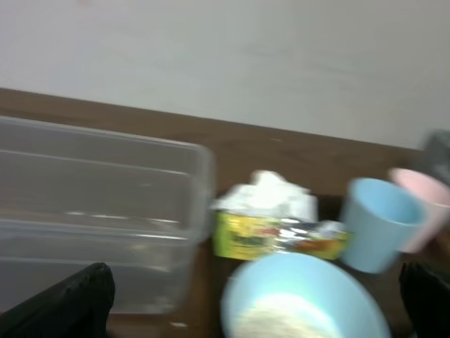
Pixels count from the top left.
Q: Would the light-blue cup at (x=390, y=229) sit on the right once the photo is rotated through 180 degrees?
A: No.
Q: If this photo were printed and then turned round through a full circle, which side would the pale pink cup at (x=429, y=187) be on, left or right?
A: Right.
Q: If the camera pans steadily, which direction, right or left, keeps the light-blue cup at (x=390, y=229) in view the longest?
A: Right.
